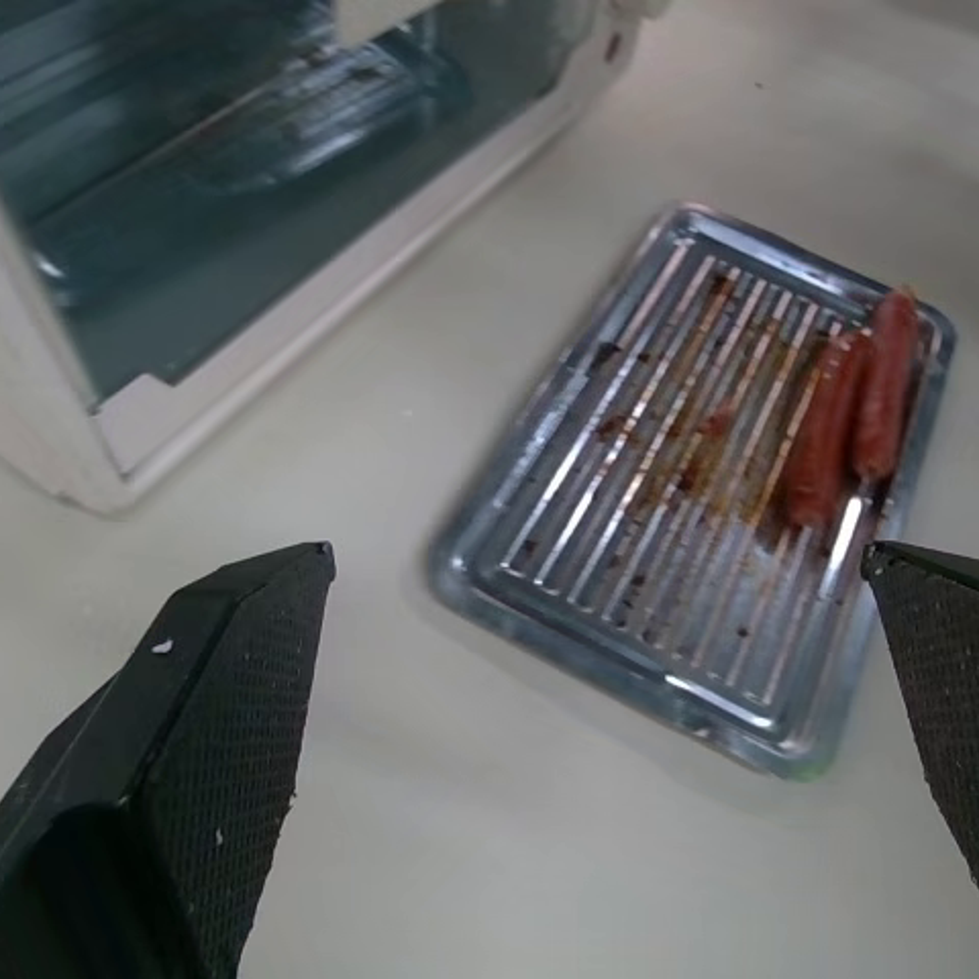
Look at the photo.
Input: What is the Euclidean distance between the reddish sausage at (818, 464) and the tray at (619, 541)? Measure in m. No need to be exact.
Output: 0.08m.
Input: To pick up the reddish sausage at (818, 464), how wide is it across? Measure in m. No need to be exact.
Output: 0.02m.
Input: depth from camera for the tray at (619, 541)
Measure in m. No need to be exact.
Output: 0.27m.
